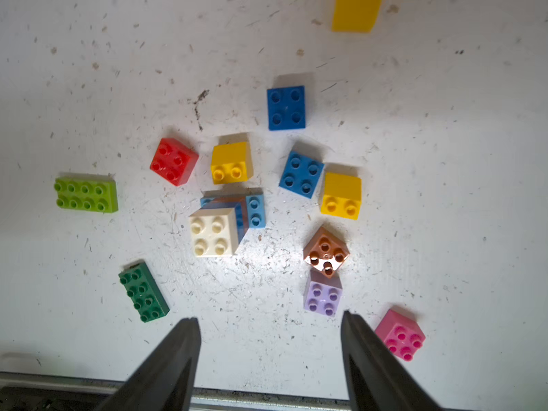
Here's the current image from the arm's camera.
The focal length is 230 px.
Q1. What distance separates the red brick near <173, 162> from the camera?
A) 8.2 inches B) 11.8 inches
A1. A

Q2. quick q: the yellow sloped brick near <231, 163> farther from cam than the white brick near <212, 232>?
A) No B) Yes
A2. B

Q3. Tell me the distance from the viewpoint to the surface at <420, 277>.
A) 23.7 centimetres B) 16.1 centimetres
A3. A

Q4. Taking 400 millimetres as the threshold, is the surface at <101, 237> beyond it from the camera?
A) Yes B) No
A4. B

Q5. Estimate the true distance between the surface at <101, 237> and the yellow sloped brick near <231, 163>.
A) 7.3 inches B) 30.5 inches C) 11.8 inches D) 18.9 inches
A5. A

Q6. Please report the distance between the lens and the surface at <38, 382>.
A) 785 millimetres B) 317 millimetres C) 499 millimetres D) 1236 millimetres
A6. B

